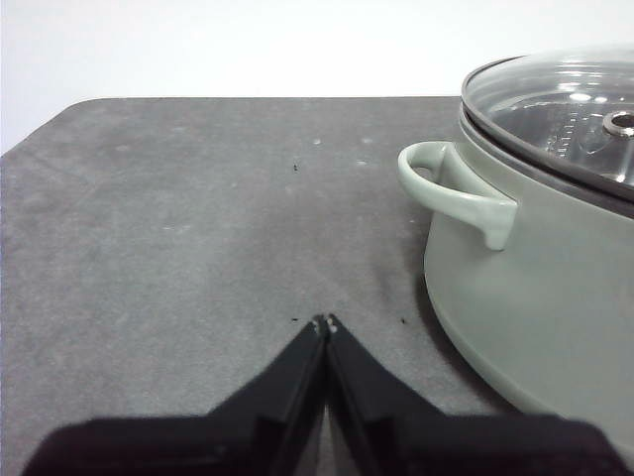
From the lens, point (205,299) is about 31.4 centimeters away.
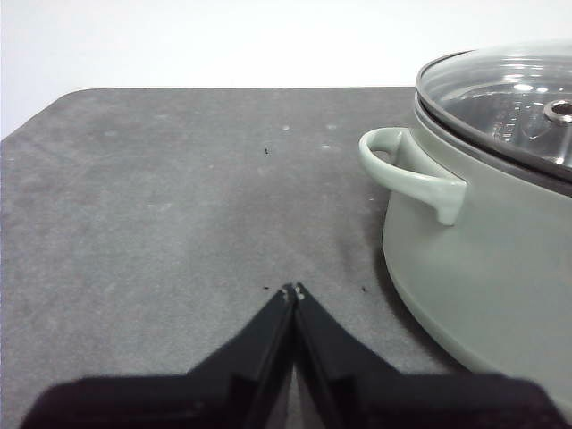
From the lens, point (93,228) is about 35.9 centimeters away.
